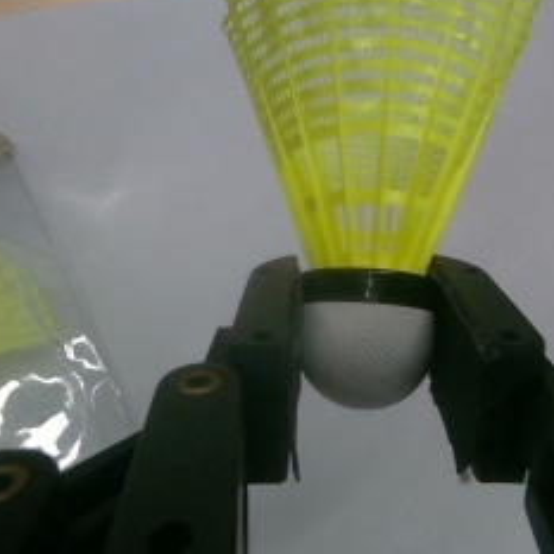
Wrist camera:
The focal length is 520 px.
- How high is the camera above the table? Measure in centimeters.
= 30.5
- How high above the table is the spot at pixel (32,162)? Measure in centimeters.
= 0.0
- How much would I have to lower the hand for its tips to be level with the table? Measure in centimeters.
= 20.3
